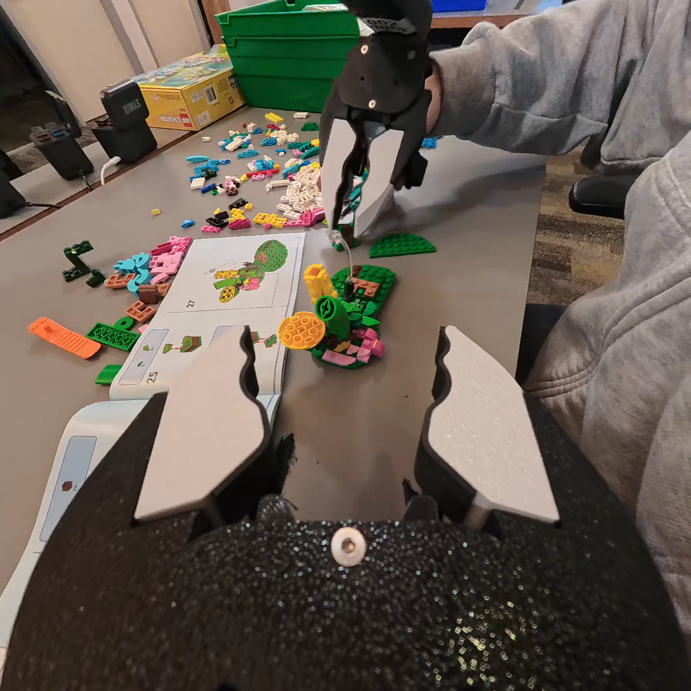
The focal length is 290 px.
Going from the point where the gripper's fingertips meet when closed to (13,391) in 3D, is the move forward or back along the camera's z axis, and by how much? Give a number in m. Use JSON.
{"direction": "forward", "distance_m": 0.077}

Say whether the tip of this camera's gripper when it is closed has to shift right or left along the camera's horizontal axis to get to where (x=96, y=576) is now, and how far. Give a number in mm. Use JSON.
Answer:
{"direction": "left", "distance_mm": 43}

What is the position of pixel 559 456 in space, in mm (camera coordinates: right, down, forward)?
(51, 27, 69)

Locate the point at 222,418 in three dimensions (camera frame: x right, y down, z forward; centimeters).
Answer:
(-3.3, 2.0, 7.8)

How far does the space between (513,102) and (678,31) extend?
105 mm

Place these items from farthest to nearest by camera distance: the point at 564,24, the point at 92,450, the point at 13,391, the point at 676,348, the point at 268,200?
the point at 268,200 > the point at 564,24 > the point at 13,391 > the point at 92,450 > the point at 676,348

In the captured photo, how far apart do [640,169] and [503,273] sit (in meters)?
0.170

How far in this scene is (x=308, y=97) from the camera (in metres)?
0.534

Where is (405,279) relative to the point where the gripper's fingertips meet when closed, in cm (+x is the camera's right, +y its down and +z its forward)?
(5.4, -5.1, 12.0)

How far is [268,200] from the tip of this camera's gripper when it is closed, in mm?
301

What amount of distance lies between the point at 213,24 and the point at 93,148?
3.415m

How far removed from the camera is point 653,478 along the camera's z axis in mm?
133

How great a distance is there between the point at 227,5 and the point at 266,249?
3938 mm

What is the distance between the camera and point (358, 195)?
0.352m

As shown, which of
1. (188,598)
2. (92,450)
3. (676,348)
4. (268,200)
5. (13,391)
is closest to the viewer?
(188,598)

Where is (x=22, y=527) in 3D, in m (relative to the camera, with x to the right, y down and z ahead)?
(-0.184, 0.103, 0.165)

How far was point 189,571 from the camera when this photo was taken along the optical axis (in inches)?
1.82

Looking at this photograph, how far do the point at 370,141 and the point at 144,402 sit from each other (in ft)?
0.901

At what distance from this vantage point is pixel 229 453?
0.069 meters

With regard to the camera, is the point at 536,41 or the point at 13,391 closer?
the point at 13,391

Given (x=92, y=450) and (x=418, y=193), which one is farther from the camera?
(x=418, y=193)

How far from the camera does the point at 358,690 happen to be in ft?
0.119

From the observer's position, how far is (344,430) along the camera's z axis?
185 millimetres

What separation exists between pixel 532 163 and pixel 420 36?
9.23 inches

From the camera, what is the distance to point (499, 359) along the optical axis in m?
0.207

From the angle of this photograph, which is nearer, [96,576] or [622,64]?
[96,576]

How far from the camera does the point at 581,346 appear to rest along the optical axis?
0.223m
